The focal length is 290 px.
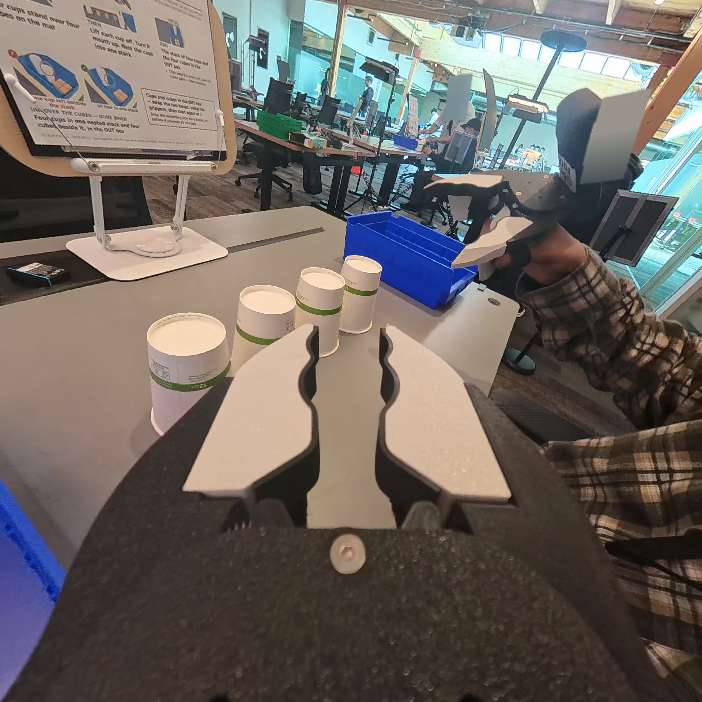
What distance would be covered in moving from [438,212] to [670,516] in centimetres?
519.5

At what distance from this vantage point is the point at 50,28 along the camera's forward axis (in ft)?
1.067

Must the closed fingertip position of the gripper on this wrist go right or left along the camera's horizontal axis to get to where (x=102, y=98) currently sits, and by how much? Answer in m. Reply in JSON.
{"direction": "left", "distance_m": 0.319}

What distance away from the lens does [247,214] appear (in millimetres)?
820

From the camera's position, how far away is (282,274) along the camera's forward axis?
61.3cm

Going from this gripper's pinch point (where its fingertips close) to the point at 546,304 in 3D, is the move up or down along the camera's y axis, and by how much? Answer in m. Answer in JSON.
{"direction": "up", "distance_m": 0.052}

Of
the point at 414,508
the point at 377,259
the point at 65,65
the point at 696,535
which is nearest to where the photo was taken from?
the point at 414,508

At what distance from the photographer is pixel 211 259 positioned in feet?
1.914

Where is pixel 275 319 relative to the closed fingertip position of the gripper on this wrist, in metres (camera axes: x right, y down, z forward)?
(-0.082, -0.025, 0.178)

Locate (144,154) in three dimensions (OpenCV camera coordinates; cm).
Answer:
(-31.0, -29.5, 44.2)

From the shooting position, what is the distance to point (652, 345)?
387 mm

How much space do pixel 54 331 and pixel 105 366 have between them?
92mm

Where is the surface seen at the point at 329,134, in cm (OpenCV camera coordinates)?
(-21.2, -218.8, 297.0)

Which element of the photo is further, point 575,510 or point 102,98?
point 102,98

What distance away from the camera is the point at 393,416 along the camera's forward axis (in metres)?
0.080

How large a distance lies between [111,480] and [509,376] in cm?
200.0

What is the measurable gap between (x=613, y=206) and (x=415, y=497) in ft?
6.731

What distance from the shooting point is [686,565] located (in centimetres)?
23.5

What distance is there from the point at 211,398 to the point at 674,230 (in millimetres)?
6247

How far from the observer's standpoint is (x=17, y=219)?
2.844 ft

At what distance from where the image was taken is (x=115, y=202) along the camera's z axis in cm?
105.3

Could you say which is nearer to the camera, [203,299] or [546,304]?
[546,304]

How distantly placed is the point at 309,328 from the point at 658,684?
0.113 meters

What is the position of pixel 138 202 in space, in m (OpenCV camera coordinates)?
(-0.804, -0.563, 1.115)

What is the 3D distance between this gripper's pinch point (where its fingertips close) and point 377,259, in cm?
58.0

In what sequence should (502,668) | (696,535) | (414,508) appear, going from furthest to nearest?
(696,535)
(414,508)
(502,668)
